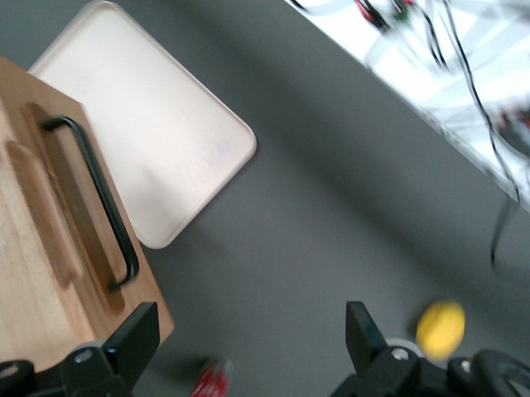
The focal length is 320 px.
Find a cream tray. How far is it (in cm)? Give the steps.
Pixel: (157, 140)
Endpoints: (48, 47), (211, 199)
Apparent size = √((211 − 48)² + (199 − 47)²) = 223 px
Physical size ≈ 40.1 cm
Depth = focal length × physical size ÷ apparent size = 320 × 40.1 ÷ 223 = 57.5 cm
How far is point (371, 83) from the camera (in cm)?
56.2
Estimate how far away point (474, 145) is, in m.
0.558
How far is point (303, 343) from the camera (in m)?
0.556
